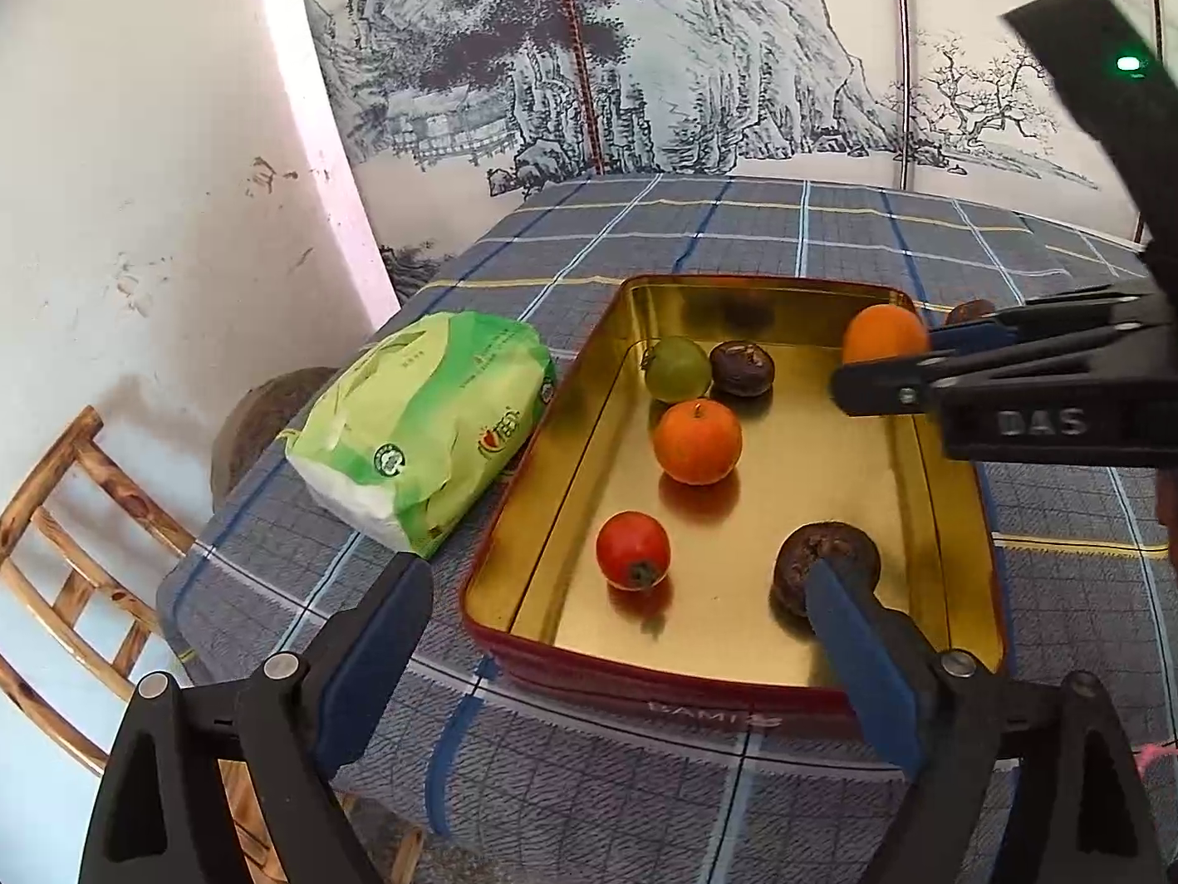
how far away is the dark wrinkled fruit at <740, 365> from the green fruit at <675, 365>
(Unit: millimeters) Reply in plain English.
The straight-line distance between the green fruit at <675, 365> and the dark wrinkled fruit at <740, 365> is 37 mm.

Work out how far the red tomato at <630, 544> is from the camera's viewpoint. (Unit: millimeters) Reply in plain English.
The distance between the lens and the red tomato at <630, 544> is 186 mm.

Does the dark wrinkled fruit at <740, 365> stretch wider than 50 mm? Write 1 for yes and 0 for no.
0

How wide is the red tomato at <630, 544> from the gripper's point of view in millimeters? Reply in plain English.
The red tomato at <630, 544> is approximately 28 mm in width.

